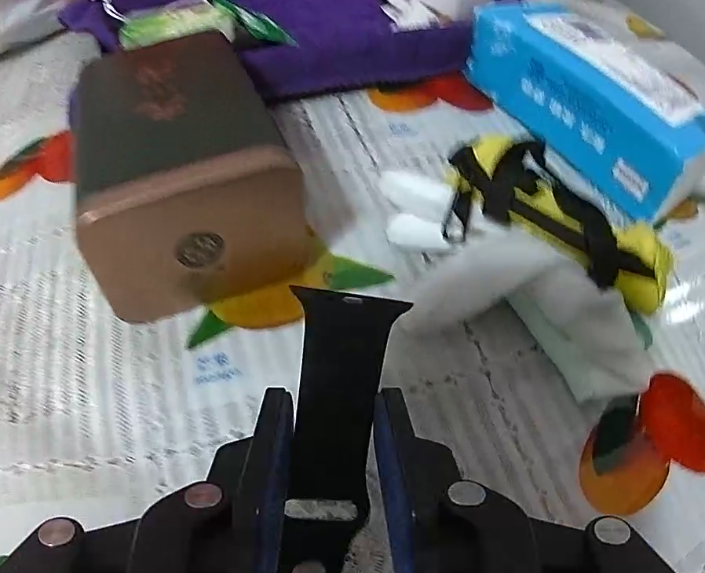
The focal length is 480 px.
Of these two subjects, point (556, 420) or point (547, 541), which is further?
point (556, 420)

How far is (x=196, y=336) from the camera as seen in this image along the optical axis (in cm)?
18.1

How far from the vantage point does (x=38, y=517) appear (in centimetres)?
12.9

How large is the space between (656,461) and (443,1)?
326 millimetres

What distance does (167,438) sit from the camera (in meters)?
0.15

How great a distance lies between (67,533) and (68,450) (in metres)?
0.10

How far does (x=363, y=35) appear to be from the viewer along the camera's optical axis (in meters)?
0.26

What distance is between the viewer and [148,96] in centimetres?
17.1

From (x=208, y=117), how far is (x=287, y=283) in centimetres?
7.5

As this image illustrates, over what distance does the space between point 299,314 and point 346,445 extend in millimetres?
82

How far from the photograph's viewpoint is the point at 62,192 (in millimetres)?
223

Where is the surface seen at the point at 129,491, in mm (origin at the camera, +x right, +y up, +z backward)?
(-75, -70, -141)

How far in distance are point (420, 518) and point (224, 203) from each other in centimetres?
11.8

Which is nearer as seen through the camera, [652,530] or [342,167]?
[652,530]

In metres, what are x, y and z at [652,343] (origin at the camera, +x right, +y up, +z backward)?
(0.140, -0.027, -0.193)

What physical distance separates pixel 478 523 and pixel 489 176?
140 mm

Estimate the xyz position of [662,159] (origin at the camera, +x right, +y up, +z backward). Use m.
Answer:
(0.156, 0.063, -0.199)

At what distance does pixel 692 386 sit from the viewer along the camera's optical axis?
180 millimetres

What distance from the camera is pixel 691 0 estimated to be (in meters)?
0.49

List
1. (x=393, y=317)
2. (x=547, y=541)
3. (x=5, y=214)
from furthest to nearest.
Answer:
(x=5, y=214) → (x=393, y=317) → (x=547, y=541)

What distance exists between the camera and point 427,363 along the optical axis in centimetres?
18.0

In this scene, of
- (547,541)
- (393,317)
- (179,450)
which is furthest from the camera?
(179,450)

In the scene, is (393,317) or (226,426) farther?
(226,426)
